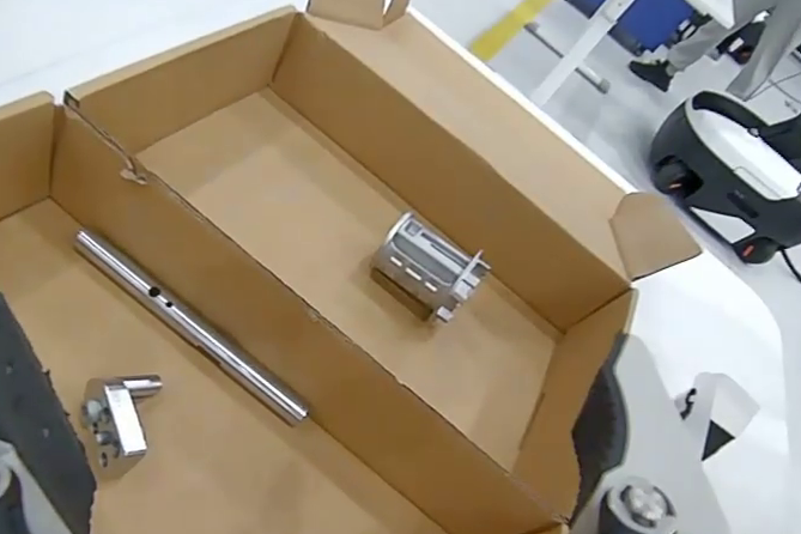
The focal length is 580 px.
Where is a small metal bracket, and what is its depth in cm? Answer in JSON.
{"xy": [117, 417], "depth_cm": 23.9}
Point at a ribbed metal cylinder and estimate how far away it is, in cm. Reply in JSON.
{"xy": [429, 266], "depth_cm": 35.7}
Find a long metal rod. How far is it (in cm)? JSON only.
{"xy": [190, 326], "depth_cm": 29.5}
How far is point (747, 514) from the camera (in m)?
0.42
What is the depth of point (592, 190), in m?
0.58
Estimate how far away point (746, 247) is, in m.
2.23
